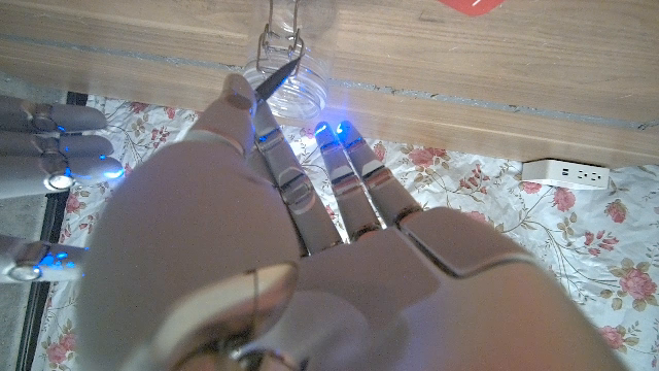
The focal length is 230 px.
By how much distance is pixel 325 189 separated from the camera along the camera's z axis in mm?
595

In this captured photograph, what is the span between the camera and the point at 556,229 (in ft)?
1.914

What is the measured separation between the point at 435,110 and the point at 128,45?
484 mm

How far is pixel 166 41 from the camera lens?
313mm

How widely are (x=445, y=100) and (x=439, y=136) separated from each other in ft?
0.573

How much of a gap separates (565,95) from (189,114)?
0.747 metres

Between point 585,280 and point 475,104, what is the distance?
56.4 cm

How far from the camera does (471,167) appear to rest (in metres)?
0.589

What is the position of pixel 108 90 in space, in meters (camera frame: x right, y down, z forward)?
(-0.527, -0.226, 0.564)

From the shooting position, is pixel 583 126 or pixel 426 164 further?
pixel 426 164

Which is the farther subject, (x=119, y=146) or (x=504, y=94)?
(x=119, y=146)

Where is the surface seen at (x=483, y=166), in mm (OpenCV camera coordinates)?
(410, -58, 594)

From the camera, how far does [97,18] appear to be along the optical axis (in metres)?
0.286

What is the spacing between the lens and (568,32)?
199mm

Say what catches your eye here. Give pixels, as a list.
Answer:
- clear cup (285, 91)

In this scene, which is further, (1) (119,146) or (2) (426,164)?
(1) (119,146)

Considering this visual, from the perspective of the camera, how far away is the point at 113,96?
61.0 centimetres

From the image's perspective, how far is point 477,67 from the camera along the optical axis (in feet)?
0.857
